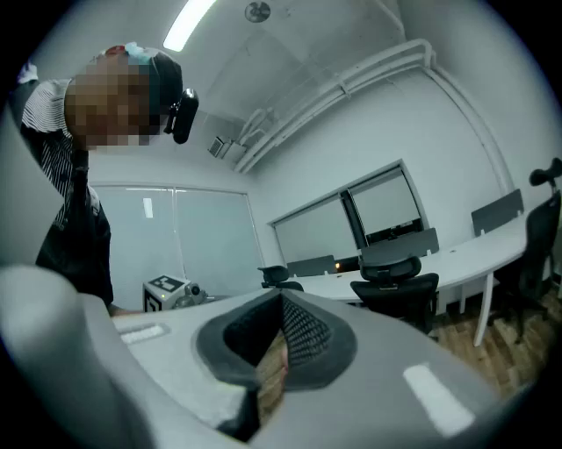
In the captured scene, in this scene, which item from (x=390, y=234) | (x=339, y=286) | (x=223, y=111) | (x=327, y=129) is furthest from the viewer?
(x=223, y=111)

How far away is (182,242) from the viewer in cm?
131.9

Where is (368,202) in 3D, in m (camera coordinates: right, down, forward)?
(1.086, -0.268, 1.490)

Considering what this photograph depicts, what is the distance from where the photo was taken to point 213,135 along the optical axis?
2.04 meters

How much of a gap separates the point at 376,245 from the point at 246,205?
197.1 cm

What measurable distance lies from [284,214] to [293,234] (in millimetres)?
371

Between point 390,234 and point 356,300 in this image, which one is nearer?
point 356,300

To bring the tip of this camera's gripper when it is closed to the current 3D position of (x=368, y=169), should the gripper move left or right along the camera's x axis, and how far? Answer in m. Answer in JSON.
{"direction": "right", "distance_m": 1.004}

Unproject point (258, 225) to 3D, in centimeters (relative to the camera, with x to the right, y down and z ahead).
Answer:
(-41.4, 4.5, 225.8)

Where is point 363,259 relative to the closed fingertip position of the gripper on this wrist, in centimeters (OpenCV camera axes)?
(93.0, 35.5, 122.6)

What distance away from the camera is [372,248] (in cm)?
127.3

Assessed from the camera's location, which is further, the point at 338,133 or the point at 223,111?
the point at 223,111

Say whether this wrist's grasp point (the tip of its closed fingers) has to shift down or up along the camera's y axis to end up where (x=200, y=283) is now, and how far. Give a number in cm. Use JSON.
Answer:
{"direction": "down", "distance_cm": 65.2}

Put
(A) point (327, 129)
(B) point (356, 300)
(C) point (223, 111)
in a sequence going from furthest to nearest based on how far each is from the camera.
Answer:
(C) point (223, 111) > (A) point (327, 129) > (B) point (356, 300)

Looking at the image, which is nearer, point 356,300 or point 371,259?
point 356,300

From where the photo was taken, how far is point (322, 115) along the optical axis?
160.5 centimetres

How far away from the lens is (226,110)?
6.308ft

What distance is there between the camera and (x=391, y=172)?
126.4 cm

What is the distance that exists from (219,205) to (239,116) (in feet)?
6.23

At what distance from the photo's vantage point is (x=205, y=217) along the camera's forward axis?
1.62m

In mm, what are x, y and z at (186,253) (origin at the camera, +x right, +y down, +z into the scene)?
(-1114, 357, 1317)

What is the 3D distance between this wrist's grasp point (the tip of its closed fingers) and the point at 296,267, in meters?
1.97

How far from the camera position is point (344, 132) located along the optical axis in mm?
1442

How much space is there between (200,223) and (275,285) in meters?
1.23

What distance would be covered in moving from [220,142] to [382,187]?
2.41 metres

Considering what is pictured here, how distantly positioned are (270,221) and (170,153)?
1962 millimetres

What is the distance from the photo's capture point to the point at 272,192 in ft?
7.55
